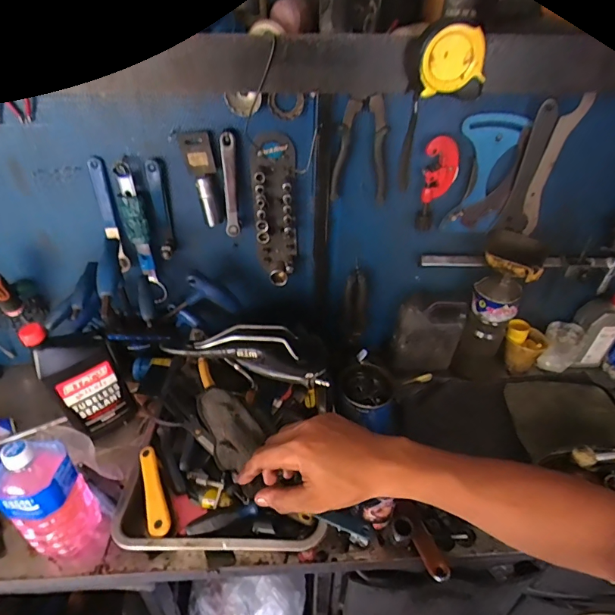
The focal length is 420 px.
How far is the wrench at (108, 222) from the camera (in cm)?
70.8
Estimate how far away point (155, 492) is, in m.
0.59
